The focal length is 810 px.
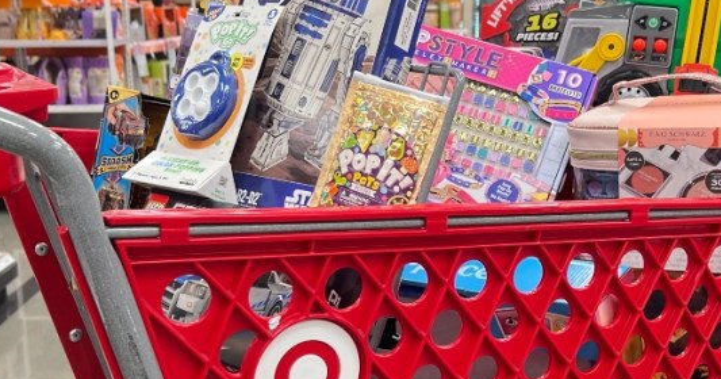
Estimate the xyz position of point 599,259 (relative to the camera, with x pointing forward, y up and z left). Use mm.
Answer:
(987, -85, -294)

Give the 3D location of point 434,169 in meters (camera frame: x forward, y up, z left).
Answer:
(1.14, 0.03, -0.11)

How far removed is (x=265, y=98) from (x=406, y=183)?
28 cm

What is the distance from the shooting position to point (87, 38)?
5.30 m

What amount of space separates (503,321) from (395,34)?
18.8 inches

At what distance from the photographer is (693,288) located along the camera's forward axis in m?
1.03

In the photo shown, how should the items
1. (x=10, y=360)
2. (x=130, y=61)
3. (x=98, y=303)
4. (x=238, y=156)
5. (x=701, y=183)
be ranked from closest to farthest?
(x=98, y=303) < (x=701, y=183) < (x=238, y=156) < (x=10, y=360) < (x=130, y=61)

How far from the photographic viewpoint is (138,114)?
1.32m

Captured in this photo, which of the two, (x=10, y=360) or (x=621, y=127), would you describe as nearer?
(x=621, y=127)

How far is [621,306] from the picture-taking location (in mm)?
1035

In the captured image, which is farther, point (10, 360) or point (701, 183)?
point (10, 360)

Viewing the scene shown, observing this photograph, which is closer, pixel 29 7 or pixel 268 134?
pixel 268 134

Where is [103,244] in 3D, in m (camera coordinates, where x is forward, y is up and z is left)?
(0.81, -0.05, 0.25)

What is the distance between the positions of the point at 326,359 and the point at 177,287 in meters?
0.30

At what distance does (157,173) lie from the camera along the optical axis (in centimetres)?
120

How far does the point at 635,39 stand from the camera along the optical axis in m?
1.35

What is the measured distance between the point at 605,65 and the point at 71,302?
36.6 inches

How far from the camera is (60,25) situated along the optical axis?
538 centimetres

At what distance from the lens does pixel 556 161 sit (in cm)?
124

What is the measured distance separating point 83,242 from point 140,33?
5.68 meters

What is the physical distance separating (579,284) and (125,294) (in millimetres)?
663

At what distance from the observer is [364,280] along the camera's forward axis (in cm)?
93

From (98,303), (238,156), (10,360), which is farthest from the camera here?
(10,360)
